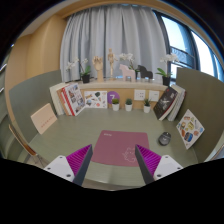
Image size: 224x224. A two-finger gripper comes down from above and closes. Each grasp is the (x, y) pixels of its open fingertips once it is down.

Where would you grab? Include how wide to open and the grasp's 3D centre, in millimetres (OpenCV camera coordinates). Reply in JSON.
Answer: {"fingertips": [[157, 136], [170, 142]], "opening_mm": 86, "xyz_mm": [279, 149, 391]}

